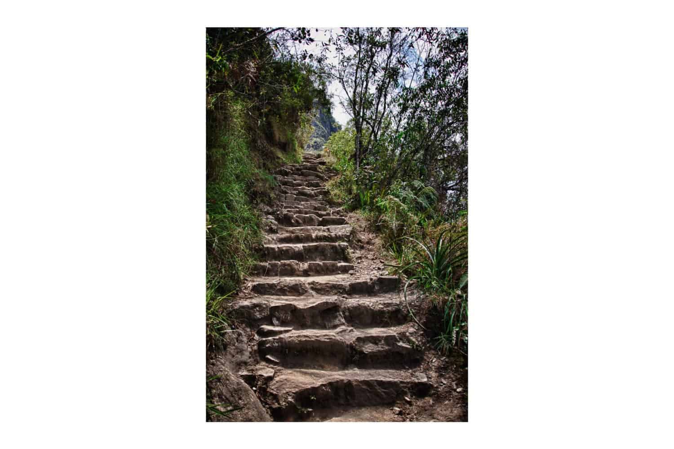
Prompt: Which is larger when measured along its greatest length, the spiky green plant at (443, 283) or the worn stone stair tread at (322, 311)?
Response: worn stone stair tread

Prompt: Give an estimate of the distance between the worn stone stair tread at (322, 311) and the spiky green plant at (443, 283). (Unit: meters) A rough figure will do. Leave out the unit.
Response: 1.0

